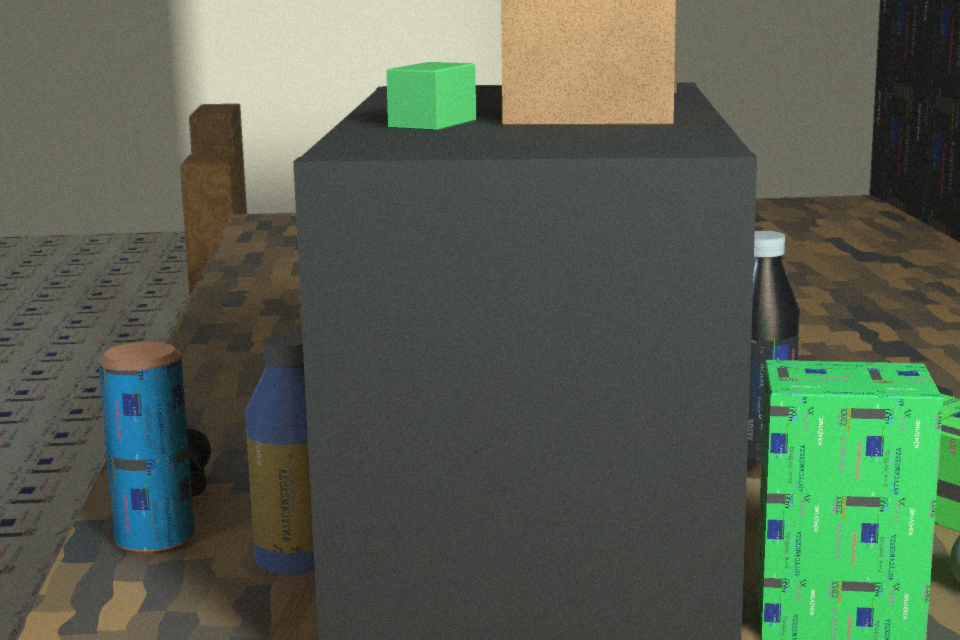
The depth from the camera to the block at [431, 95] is 797 mm.
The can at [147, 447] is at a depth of 932 mm.
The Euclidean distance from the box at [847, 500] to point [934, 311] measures 771 mm.
